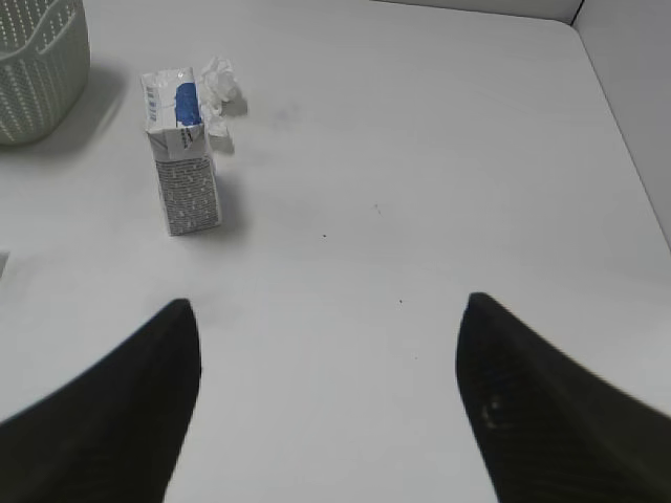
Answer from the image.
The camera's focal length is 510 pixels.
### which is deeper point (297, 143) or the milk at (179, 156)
Point (297, 143).

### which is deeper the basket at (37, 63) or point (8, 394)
The basket at (37, 63).

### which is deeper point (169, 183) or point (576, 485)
Point (169, 183).

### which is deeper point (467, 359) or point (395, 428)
Point (395, 428).

